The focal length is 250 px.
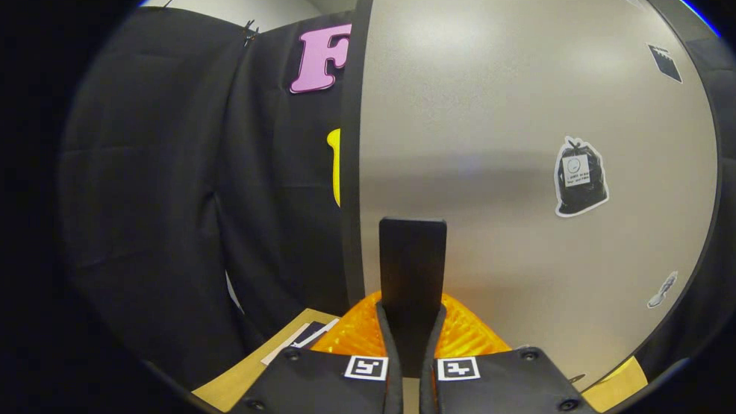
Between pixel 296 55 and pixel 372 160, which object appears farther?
pixel 296 55

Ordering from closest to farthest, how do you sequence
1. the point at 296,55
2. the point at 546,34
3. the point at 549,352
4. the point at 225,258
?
the point at 546,34
the point at 549,352
the point at 296,55
the point at 225,258

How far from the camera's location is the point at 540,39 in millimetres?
88

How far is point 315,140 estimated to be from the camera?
844 millimetres

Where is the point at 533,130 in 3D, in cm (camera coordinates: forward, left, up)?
(10.8, -9.4, 5.0)

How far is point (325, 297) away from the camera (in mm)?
994

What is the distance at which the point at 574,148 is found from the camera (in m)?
0.10

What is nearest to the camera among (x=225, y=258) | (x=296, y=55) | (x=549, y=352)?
(x=549, y=352)

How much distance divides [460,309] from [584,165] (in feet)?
0.40

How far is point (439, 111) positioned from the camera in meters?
0.13

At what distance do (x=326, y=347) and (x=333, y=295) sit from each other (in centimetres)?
98.6

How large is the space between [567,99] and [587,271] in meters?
0.13

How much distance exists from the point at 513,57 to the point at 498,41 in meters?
0.02

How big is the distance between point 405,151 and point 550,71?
0.12 m

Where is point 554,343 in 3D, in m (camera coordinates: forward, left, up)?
(0.117, -0.140, -0.132)

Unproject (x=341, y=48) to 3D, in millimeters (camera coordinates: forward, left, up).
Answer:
(757, 144, 709)

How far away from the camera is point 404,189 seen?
0.14 meters

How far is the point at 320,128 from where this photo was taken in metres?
0.83

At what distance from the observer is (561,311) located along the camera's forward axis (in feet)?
0.38

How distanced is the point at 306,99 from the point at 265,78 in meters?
0.25

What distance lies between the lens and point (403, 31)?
122mm

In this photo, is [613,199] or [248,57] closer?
[613,199]

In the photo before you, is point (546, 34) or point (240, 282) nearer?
point (546, 34)
